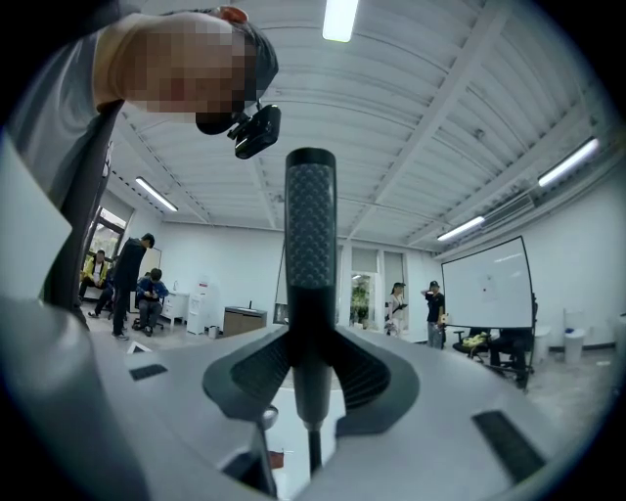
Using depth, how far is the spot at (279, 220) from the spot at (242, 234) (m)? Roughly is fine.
1.04
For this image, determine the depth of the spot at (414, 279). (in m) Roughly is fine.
3.56
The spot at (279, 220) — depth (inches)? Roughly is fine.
136
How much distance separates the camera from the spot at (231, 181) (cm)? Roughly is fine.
223
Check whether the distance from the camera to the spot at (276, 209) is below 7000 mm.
Yes
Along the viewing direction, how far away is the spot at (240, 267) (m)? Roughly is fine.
3.29
